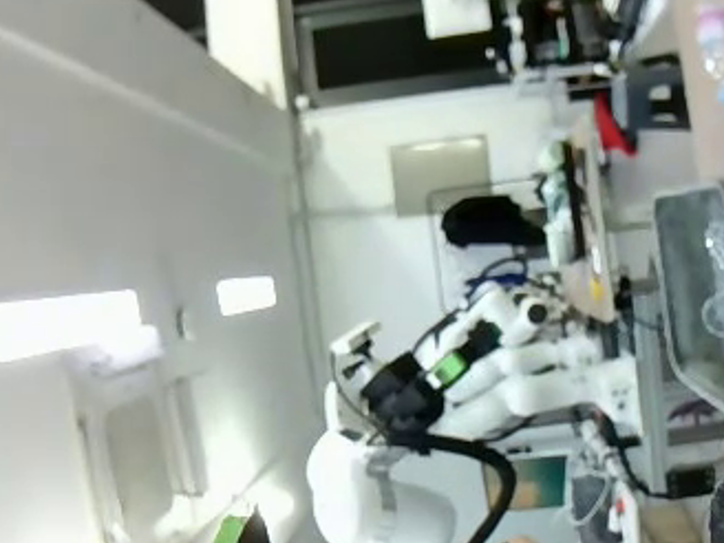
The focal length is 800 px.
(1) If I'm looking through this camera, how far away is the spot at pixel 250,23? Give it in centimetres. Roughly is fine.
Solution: 568 cm
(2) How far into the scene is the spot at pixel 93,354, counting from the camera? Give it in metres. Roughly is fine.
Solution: 2.87 m
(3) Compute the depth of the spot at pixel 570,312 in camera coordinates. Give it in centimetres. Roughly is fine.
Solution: 249 cm
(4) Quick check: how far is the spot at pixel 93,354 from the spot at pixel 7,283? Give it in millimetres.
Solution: 546 mm
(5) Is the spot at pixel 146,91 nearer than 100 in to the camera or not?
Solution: No
